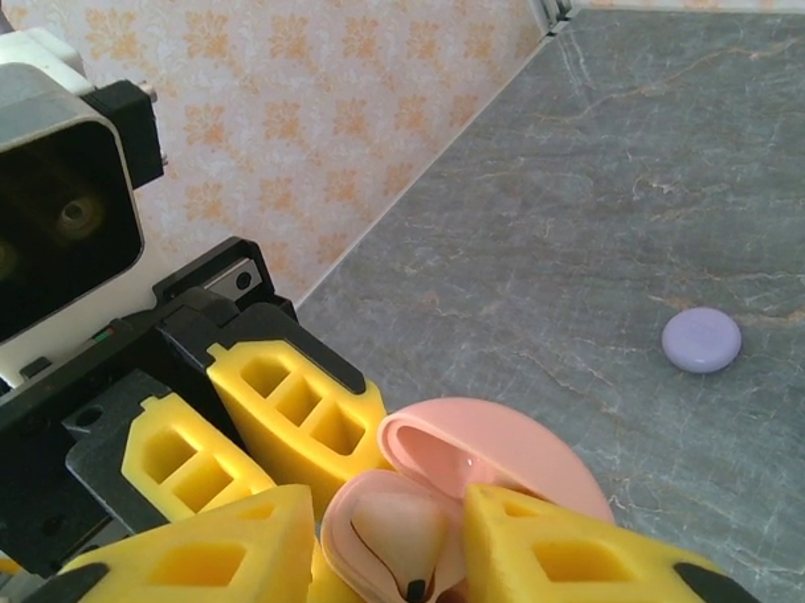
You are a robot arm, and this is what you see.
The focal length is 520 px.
Tell me which way, left or right, the TCP should go for the lilac case near (701, 339). Tell me briefly.
Horizontally, the lilac case near (701, 339) is offset from the gripper to the right.
How far from the camera would you say the lilac case near (701, 339) is? Tell me briefly.
Looking through the camera, the lilac case near (701, 339) is about 364 millimetres away.
